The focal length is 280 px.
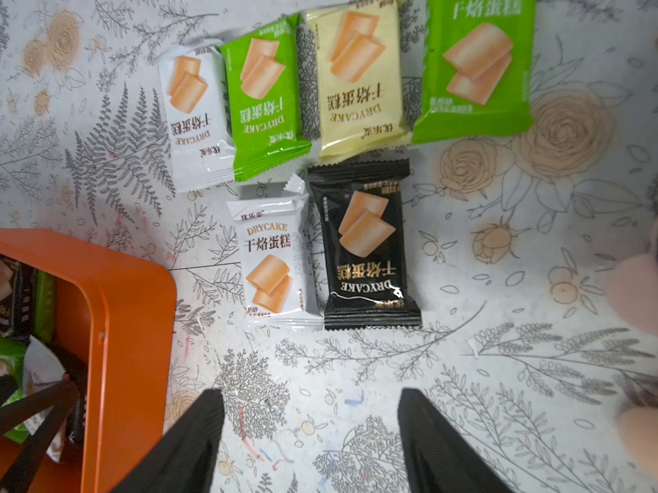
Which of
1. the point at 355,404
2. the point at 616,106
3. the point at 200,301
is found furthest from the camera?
the point at 200,301

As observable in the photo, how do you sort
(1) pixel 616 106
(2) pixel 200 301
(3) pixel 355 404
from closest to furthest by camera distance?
(1) pixel 616 106 < (3) pixel 355 404 < (2) pixel 200 301

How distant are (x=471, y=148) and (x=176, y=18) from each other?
0.702 feet

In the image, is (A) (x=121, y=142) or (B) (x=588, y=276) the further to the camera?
(A) (x=121, y=142)

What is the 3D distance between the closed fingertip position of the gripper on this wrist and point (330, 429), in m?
0.103

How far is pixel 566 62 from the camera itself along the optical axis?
13.6cm

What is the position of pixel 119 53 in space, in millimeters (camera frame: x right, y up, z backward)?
(-165, 141, -205)

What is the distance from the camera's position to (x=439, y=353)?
159mm

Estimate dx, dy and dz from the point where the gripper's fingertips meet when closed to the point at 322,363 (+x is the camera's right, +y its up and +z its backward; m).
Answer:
(0.001, -0.019, -0.082)

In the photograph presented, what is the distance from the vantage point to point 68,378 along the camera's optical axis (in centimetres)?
20.9

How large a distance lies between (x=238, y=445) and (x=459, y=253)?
196 mm

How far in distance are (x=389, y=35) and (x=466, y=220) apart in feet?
0.315

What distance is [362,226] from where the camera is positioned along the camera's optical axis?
147mm

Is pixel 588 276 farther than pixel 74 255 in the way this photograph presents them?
No

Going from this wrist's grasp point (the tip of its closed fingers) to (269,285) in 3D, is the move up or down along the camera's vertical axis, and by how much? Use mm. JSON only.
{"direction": "up", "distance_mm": 28}

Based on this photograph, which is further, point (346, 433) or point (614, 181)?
point (346, 433)

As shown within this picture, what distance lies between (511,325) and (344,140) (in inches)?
4.93

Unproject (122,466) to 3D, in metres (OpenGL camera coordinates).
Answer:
(-0.144, -0.142, -0.182)

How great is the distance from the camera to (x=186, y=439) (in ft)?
0.221

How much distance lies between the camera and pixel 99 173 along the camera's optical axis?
0.218 m

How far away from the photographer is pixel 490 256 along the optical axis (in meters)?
0.149

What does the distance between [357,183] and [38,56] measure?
0.314 meters

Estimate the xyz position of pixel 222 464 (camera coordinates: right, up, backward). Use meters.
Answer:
(-0.081, -0.154, -0.203)

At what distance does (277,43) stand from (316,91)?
0.105ft

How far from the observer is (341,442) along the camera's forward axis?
0.177 meters

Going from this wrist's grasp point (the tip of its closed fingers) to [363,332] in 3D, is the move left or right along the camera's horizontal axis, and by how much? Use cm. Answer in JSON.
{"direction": "right", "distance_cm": 2.6}

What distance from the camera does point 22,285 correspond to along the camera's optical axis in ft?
0.699
